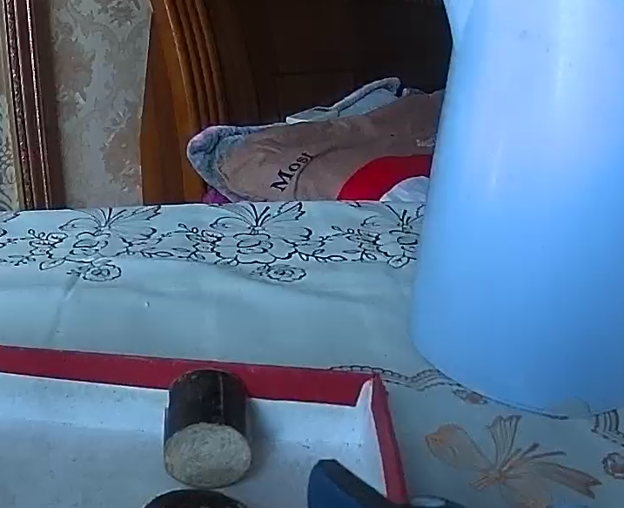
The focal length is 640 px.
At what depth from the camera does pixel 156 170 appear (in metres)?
1.17

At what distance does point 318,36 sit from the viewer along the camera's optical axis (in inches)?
55.10

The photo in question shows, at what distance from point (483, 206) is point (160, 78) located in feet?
3.02

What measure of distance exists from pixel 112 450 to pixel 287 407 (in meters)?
0.07

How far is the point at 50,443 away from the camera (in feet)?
0.80

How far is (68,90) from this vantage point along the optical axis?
1.04 metres

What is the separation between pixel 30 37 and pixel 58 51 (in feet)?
0.33

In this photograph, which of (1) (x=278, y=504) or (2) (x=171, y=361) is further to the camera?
(2) (x=171, y=361)

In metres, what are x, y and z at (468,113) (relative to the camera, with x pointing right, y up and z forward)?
(0.078, 0.067, 0.305)

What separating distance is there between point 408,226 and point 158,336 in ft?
0.85

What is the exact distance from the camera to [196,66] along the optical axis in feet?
3.58

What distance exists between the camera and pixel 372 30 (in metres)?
1.59

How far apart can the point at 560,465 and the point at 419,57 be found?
1689 mm

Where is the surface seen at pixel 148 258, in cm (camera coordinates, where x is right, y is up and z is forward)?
(-11.1, -0.3, 43.2)

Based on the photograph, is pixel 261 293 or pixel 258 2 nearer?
pixel 261 293

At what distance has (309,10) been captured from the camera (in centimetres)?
137.1

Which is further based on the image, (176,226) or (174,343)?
(176,226)

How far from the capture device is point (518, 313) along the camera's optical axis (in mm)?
300

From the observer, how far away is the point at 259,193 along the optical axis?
990 mm

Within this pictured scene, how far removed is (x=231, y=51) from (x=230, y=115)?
124mm

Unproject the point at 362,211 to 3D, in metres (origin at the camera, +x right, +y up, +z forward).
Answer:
(0.044, 0.036, 0.556)

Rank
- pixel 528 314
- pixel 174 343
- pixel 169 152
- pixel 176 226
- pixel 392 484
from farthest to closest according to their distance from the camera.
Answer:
pixel 169 152 → pixel 176 226 → pixel 174 343 → pixel 528 314 → pixel 392 484

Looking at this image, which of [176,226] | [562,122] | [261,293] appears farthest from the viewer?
[176,226]
